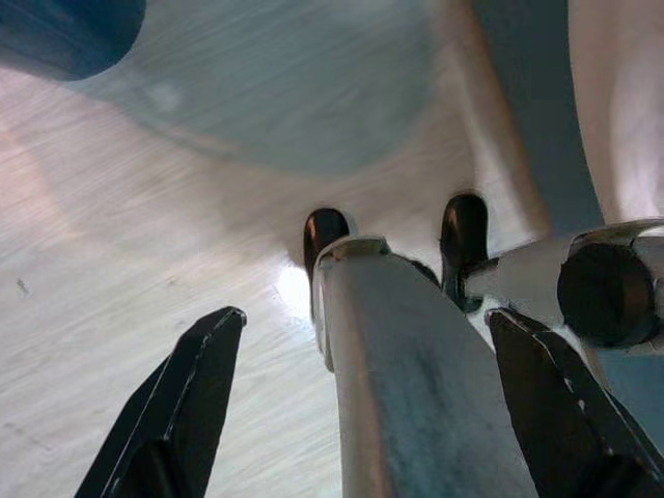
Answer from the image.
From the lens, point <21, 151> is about 53.7 cm away.
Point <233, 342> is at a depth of 10.8 cm.
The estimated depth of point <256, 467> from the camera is 64.0 cm.
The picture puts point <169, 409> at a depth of 7.1 cm.
